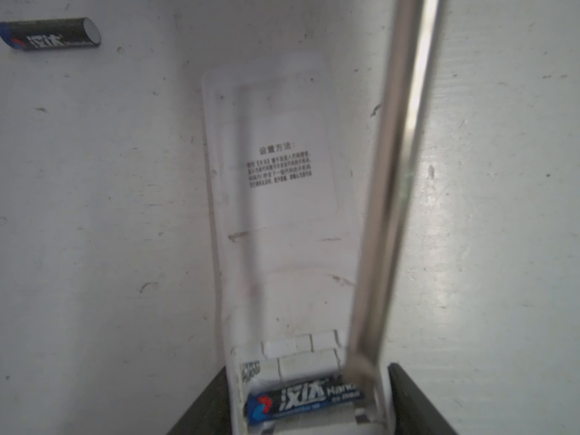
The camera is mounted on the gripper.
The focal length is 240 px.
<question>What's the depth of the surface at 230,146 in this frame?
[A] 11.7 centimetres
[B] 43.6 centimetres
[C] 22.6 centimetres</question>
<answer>[A]</answer>
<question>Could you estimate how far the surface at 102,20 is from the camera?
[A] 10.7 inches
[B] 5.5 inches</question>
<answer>[B]</answer>
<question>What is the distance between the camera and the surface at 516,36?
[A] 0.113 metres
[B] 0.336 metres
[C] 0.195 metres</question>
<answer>[A]</answer>
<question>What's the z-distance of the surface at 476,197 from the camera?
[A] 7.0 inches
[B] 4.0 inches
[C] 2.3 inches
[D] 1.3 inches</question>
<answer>[B]</answer>
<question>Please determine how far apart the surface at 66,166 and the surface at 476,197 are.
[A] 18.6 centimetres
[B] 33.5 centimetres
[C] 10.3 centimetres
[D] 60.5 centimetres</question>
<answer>[A]</answer>
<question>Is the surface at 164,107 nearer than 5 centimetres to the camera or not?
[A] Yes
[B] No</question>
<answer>[B]</answer>
